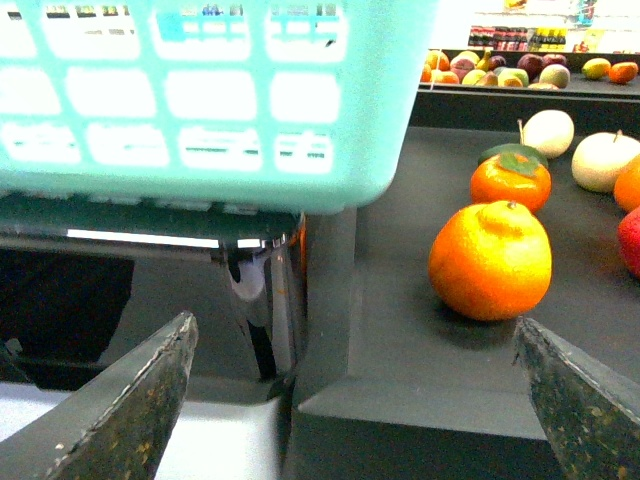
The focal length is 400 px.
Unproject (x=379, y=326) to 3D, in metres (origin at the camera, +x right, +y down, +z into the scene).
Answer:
(0.043, 0.058, 0.284)

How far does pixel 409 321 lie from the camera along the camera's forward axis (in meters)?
0.29

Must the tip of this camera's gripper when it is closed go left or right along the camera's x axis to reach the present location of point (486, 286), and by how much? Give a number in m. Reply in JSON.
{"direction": "right", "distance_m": 0.099}

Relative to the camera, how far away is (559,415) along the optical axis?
0.273 ft

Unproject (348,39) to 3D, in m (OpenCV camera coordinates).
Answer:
(0.008, -0.058, 0.113)

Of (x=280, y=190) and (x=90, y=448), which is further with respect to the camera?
(x=280, y=190)

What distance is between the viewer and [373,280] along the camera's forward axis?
0.33 m

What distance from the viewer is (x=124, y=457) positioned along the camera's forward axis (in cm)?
7.1

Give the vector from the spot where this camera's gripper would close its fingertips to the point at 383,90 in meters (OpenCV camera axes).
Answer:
(0.010, -0.067, 0.017)

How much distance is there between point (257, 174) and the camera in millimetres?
142

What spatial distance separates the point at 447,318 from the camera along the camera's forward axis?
0.29 m

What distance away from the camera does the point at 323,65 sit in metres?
0.12

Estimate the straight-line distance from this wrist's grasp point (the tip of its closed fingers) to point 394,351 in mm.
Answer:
174

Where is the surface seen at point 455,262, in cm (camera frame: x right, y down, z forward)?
(9.2, 1.2, 26.8)

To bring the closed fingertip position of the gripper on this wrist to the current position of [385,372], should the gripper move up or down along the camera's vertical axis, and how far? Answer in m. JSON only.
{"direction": "down", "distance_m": 0.058}

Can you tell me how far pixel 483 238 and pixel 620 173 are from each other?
0.33 m

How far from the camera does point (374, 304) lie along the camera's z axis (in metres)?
0.30

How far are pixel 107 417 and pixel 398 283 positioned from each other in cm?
28.0

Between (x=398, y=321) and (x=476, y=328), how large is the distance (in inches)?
2.14

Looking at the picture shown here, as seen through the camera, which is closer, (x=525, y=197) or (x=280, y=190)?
(x=280, y=190)

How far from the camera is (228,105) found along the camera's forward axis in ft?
0.42

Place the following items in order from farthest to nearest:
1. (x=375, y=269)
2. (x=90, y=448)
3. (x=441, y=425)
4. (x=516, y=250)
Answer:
(x=375, y=269) → (x=516, y=250) → (x=441, y=425) → (x=90, y=448)

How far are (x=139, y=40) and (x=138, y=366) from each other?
0.316ft

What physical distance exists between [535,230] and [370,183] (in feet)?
0.58

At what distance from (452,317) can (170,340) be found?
24.5 centimetres

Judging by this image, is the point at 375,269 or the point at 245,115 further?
the point at 375,269

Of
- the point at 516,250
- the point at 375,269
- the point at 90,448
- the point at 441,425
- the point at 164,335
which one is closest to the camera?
the point at 90,448
